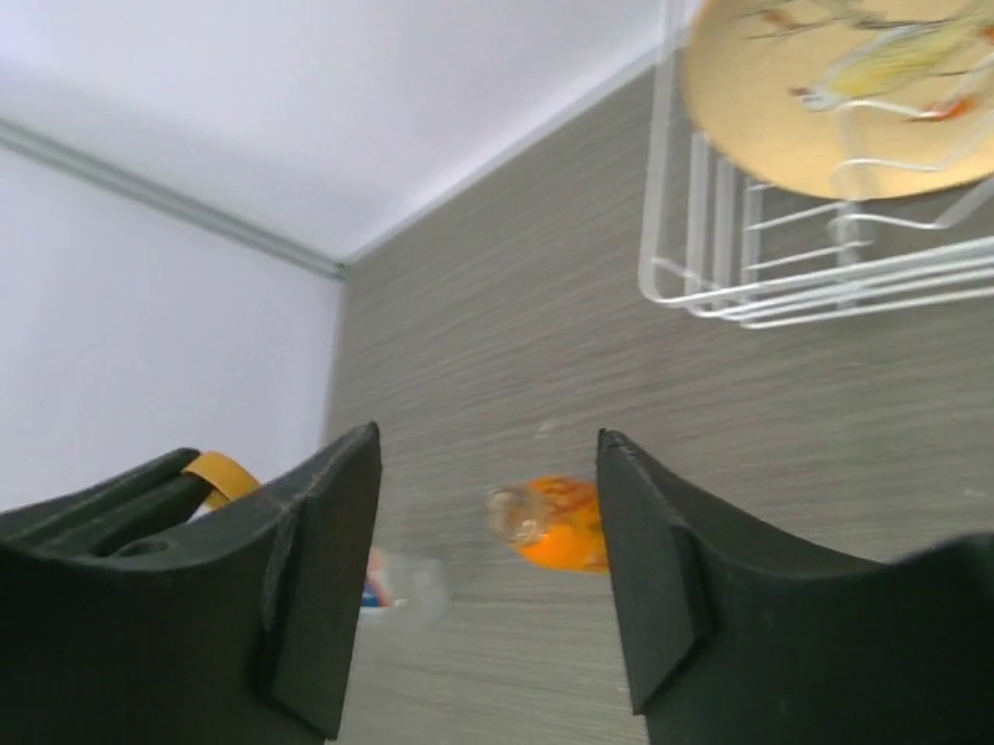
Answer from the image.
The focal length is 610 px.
Are the robot's fingers to the left of the orange bottle at <547, 516>? Format: JSON
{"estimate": true}
On screen, relative to the bird-patterned plate at <774, 69>, is the orange bottle at <547, 516> up or down? Format: JSON
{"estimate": "down"}
Which lateral direction increases the gripper's distance from the bird-patterned plate at <774, 69>? Format: JSON
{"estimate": "left"}
Would the fingertips end up short of the orange bottle at <547, 516> if the gripper moved forward exactly 7 centimetres? Format: JSON
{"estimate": true}
